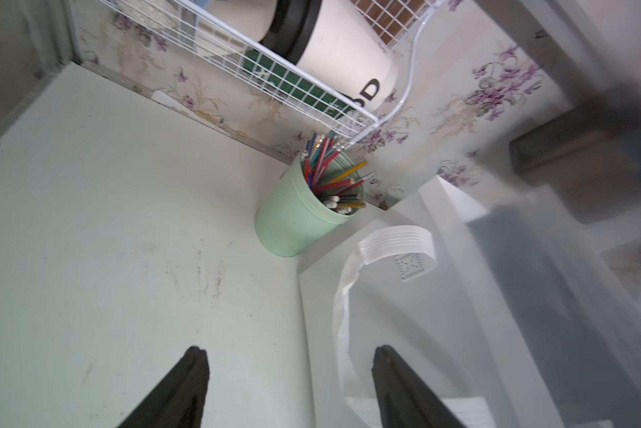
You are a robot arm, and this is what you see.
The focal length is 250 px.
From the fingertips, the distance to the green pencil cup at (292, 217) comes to 24.3 centimetres.
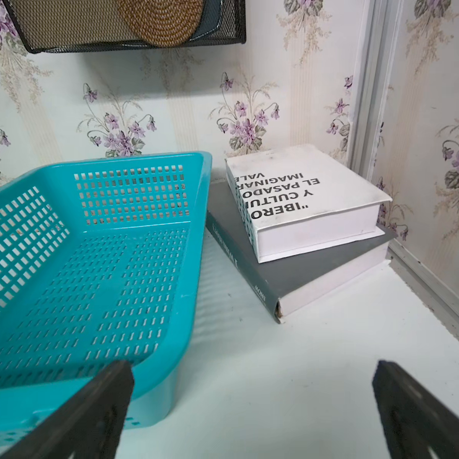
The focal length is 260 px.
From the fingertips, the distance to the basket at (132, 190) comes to 37.9 centimetres.
